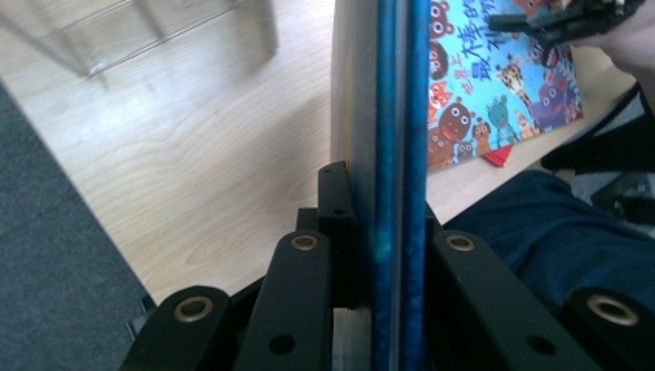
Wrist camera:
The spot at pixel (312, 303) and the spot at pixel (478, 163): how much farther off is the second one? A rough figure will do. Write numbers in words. Thirty-eight centimetres.
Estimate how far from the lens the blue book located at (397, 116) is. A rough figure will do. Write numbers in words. Six centimetres.
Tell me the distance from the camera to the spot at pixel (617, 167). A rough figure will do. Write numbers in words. Forty-seven centimetres.
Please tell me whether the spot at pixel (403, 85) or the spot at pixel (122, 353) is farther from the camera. The spot at pixel (122, 353).
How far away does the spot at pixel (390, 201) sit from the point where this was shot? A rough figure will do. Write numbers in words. Seven centimetres.
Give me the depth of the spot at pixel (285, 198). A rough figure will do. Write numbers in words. Thirty-seven centimetres.
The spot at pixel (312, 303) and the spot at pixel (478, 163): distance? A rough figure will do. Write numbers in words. Forty-three centimetres.
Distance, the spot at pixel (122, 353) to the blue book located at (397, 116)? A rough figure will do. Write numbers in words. One hundred fifteen centimetres.
